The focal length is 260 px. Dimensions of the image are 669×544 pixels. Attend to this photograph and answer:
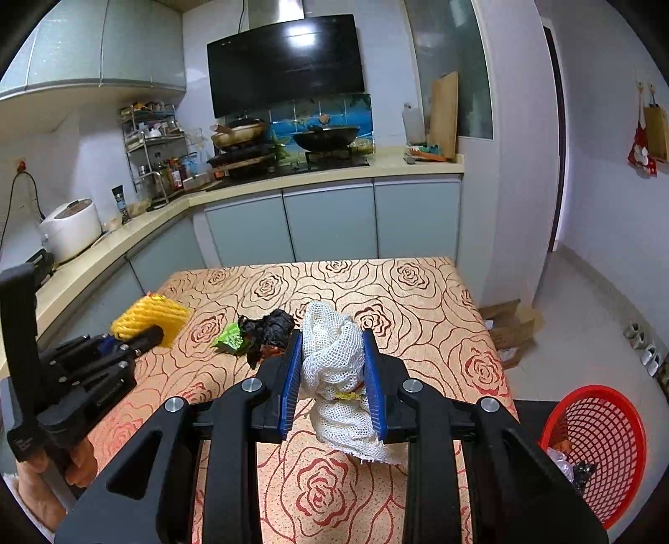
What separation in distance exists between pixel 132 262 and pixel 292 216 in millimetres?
644

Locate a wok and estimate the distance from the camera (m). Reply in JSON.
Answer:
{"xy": [326, 136], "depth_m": 0.987}

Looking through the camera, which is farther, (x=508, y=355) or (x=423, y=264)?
(x=508, y=355)

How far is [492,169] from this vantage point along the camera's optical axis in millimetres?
692

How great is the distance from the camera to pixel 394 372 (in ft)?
0.283

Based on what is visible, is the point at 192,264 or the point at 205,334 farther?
the point at 192,264

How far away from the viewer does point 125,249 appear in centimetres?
59.8

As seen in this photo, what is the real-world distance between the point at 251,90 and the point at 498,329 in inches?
65.33

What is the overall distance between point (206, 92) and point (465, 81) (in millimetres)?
1408

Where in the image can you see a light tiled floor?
[586, 317]

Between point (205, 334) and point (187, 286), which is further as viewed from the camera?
point (187, 286)

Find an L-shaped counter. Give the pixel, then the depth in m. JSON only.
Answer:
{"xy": [376, 169], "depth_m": 0.931}

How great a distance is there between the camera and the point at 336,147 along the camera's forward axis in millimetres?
1110

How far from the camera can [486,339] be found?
288mm

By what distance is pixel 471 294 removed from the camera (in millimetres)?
997

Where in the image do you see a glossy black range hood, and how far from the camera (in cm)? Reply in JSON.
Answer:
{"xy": [289, 62], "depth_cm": 101.8}

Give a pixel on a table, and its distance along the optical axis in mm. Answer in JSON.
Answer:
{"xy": [418, 293], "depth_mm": 397}

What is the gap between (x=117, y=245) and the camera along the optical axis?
56.7cm

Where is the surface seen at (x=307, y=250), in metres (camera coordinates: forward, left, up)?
(1.101, 0.110, 0.106)

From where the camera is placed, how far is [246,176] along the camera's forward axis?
109.3cm

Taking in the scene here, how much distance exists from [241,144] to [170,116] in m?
0.646

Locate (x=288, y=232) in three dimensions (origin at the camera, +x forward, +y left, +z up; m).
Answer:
(1.064, 0.185, 0.177)
